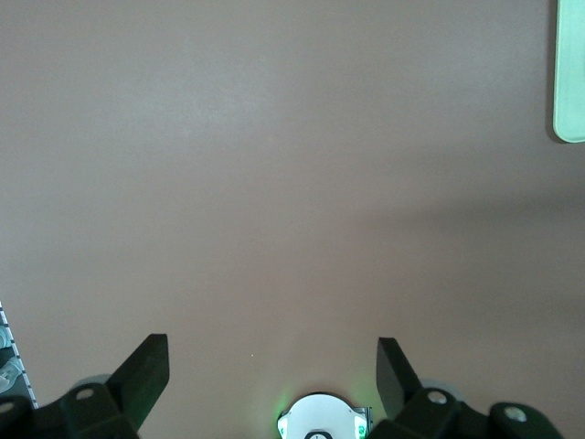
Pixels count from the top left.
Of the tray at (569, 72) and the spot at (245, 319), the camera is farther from the spot at (245, 319).
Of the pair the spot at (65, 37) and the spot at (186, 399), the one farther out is the spot at (186, 399).
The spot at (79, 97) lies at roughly 24.0 inches from the camera.
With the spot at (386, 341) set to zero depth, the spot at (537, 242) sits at 18.4 inches.
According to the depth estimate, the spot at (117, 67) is 23.3 inches from the camera.
